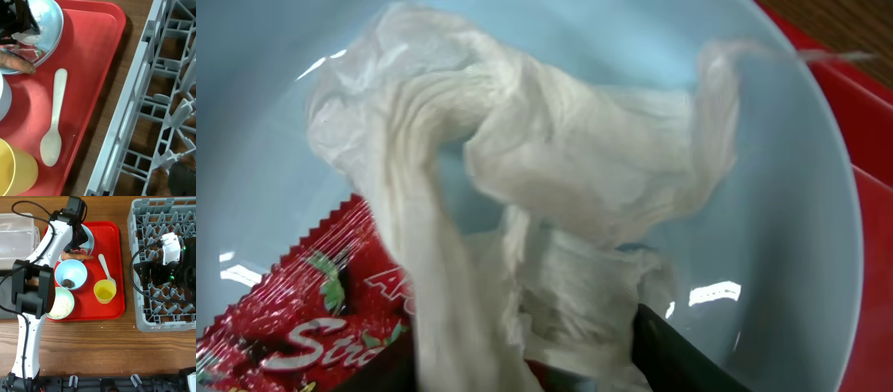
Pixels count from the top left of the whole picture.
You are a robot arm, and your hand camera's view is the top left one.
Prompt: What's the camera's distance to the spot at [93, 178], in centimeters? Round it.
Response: The camera is separated from the spot at [93, 178] by 18 cm.

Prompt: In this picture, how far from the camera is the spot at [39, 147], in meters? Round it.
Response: Seen from the camera, the spot at [39, 147] lies at a depth of 0.30 m.

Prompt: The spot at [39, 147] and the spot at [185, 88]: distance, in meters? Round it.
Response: The straight-line distance between the spot at [39, 147] and the spot at [185, 88] is 0.22 m.

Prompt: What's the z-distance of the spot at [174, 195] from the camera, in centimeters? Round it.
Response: In camera coordinates, the spot at [174, 195] has a depth of 10 cm.

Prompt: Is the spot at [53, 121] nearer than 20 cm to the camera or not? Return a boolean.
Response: false

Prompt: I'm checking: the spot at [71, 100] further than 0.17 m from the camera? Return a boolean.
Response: true

